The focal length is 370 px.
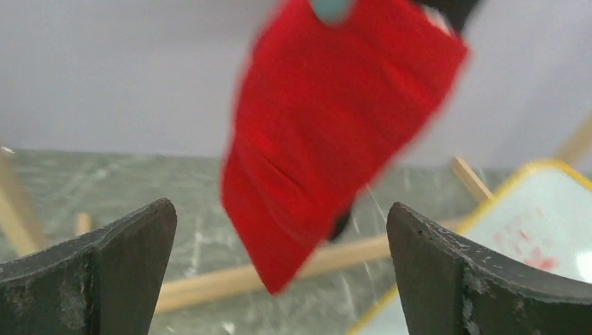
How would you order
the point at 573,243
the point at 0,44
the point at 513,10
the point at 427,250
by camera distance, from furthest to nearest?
the point at 513,10 → the point at 0,44 → the point at 573,243 → the point at 427,250

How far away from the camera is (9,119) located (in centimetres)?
51.9

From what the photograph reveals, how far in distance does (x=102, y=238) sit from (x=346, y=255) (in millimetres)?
402

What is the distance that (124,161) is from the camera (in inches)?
21.82

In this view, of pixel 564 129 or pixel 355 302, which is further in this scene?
pixel 564 129

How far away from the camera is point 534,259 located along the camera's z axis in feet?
1.029

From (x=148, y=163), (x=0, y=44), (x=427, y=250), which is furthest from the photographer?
(x=148, y=163)

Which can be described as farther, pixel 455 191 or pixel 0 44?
pixel 455 191

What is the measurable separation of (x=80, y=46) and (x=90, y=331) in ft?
1.551

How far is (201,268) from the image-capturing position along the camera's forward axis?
45.6cm

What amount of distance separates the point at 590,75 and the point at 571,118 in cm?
8.5

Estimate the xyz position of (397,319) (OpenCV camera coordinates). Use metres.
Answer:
(0.104, 0.155, 0.376)

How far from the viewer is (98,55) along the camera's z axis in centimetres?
46.9

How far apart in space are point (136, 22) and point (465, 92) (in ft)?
1.574

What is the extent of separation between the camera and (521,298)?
61 mm

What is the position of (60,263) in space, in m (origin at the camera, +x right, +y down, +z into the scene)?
(-0.052, 0.021, 0.081)

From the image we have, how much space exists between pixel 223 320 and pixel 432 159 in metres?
0.448

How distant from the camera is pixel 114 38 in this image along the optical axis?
17.96 inches

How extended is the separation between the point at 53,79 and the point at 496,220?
55.5cm

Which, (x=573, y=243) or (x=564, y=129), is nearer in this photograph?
(x=573, y=243)

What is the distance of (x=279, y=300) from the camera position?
0.444m

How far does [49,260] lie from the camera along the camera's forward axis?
0.085 metres

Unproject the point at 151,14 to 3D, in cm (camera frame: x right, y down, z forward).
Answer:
(-17.5, -18.5, 44.2)
